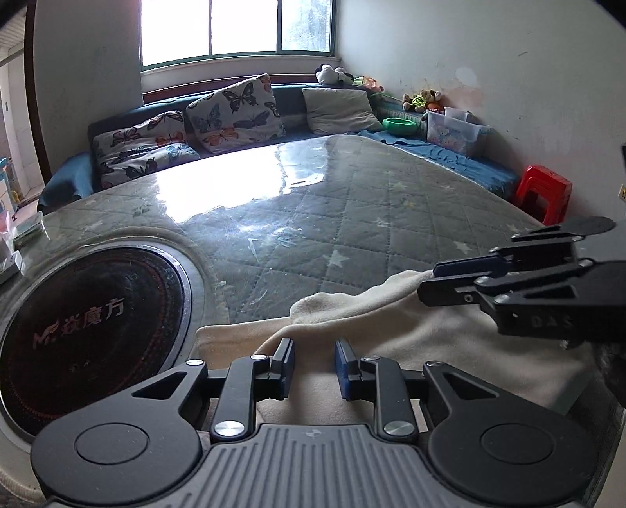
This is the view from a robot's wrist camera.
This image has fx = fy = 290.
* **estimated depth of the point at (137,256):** 271 mm
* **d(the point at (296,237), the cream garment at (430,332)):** 165 mm
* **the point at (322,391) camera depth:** 144 mm
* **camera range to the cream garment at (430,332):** 171 mm
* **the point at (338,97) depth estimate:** 1958 mm
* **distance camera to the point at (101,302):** 220 mm
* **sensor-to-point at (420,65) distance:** 1845 mm
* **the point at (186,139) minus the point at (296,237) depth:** 1285 mm
